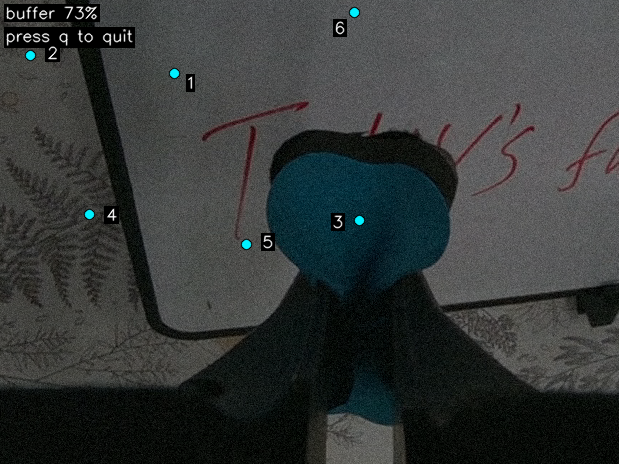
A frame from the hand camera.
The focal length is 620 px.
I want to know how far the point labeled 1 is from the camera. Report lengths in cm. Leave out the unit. 18
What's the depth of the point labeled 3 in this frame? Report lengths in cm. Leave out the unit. 12
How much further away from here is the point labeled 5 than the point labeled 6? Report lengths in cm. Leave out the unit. 7
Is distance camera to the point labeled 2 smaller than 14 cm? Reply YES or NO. NO
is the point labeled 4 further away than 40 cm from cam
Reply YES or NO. NO
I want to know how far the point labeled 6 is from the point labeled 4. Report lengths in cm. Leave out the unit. 19
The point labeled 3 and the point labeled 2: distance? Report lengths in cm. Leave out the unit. 26
